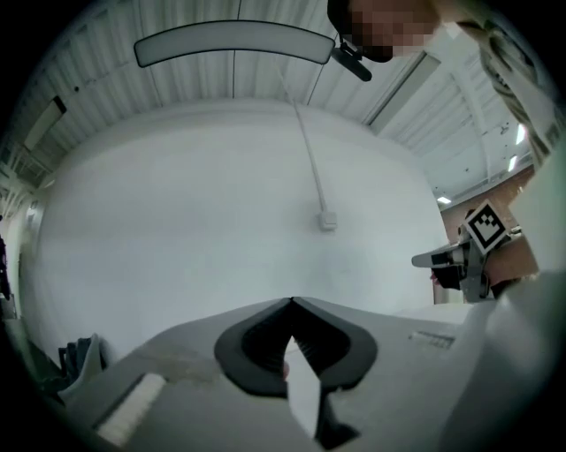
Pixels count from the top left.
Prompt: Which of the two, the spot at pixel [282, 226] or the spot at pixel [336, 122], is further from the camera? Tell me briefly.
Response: The spot at pixel [336, 122], by depth.

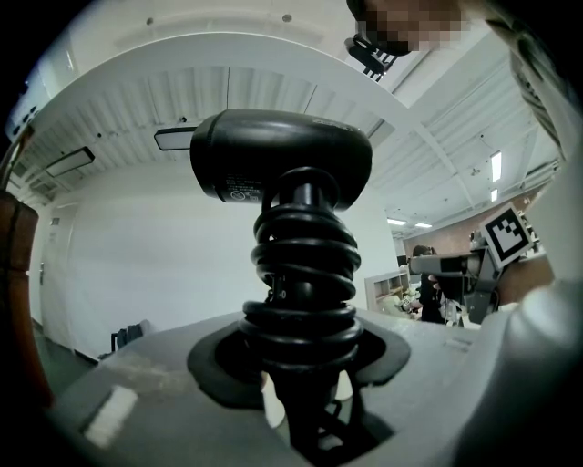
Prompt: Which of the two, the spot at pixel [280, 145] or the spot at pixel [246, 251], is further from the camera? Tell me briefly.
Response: The spot at pixel [246, 251], by depth.

